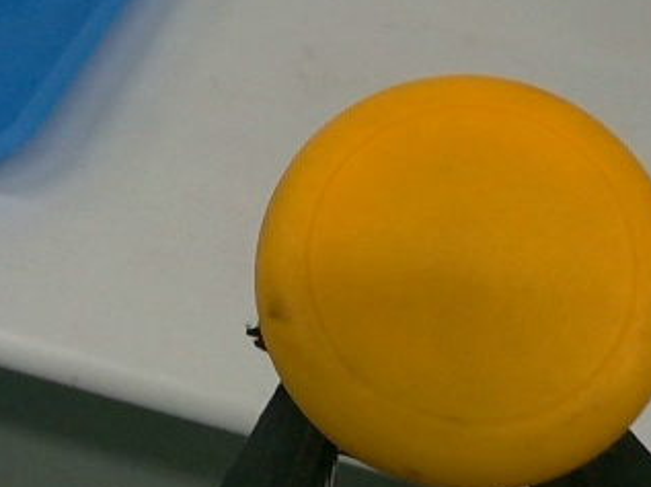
Q1. Depth check: which is nearer the camera, the yellow button at (471,276) or point (25,140)?
A1. the yellow button at (471,276)

Q2. Estimate how far from the lens point (218,245) is.
A2. 41.4 centimetres

Q3. I'd like to know which is nearer the camera: point (481,298) or point (83,77).
A3. point (481,298)

Q4. Which one is closer to the lens, point (77,358) or point (623,264), in this image?
A4. point (623,264)

Q5. In three-dimensional space, how far apart are the yellow button at (471,276) and point (77,358)?
A5. 32.9 centimetres

Q6. Quick one: depth of point (424,99)?
A6. 7.7 centimetres

Q7. What's the as-the-crow-flies distance from point (83,77) to point (424,99)?
A7. 43.3 centimetres

